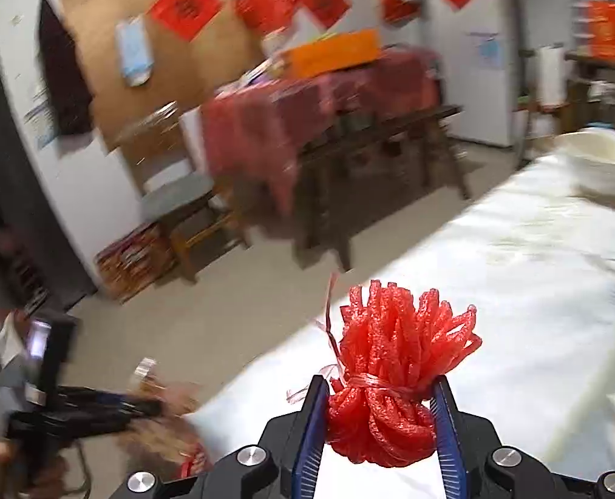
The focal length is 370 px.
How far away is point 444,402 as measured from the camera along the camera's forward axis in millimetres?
92

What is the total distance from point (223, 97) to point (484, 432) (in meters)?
1.942

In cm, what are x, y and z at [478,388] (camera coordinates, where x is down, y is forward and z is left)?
(8.2, 19.2, -10.0)

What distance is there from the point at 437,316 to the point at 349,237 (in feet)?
5.460

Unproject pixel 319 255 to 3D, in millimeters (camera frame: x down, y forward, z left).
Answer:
(28, 1709, -55)

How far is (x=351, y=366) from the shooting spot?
117mm

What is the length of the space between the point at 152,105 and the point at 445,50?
1854 mm

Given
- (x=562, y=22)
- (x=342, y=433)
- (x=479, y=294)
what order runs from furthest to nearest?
(x=562, y=22), (x=479, y=294), (x=342, y=433)

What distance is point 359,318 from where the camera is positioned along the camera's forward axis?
125 millimetres

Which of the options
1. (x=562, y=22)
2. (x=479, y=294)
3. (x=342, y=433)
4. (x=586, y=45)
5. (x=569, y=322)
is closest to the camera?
(x=342, y=433)

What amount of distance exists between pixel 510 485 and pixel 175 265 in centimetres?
215.8

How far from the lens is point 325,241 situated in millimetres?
1796

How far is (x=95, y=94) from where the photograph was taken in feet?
5.341

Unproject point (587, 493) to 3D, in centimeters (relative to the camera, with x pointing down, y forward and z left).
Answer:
(5.2, 4.9, -5.8)

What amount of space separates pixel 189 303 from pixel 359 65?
1.307 m

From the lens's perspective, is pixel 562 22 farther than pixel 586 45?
Yes

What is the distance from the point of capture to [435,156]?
1.872 m

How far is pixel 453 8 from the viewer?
1889 millimetres

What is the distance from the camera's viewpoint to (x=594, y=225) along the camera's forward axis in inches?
11.16

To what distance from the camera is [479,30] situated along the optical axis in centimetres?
183.6

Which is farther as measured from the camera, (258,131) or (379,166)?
(379,166)

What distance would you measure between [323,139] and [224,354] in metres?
0.951

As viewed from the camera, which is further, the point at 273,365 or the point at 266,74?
the point at 266,74
